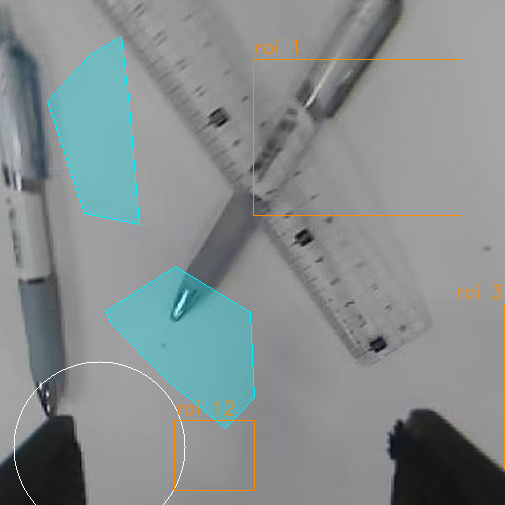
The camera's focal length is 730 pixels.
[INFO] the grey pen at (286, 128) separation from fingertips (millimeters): 142
